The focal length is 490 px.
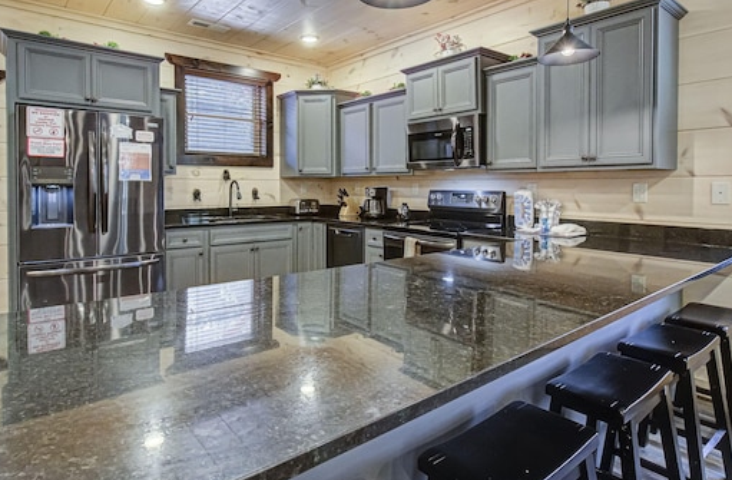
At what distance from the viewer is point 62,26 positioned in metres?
3.89

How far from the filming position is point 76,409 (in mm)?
698

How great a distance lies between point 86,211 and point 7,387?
288 centimetres

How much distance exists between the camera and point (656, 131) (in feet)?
9.09

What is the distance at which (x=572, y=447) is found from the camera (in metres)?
1.16

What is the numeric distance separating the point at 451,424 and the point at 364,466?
327 millimetres

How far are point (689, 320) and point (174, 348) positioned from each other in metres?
2.26

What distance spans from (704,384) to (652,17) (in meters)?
2.09

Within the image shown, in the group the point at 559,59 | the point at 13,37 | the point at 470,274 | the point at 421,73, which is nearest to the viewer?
the point at 470,274

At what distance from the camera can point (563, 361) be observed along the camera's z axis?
5.91ft

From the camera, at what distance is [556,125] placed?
10.5 ft

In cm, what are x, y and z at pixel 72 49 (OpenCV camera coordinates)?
(-209, -136, 340)

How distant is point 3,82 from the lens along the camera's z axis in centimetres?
364

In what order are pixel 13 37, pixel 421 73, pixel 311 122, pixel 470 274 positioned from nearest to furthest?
pixel 470 274 → pixel 13 37 → pixel 421 73 → pixel 311 122

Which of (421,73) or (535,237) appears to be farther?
(421,73)

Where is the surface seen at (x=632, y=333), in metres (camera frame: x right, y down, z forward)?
(1.22, 0.43, 2.31)

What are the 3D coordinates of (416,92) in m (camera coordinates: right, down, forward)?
(0.41, -1.23, 4.11)

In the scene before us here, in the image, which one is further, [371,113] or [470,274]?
[371,113]

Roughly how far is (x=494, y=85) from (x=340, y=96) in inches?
73.7

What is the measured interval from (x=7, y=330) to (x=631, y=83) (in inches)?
122

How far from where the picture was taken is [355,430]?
67 centimetres

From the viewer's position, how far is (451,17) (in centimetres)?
422
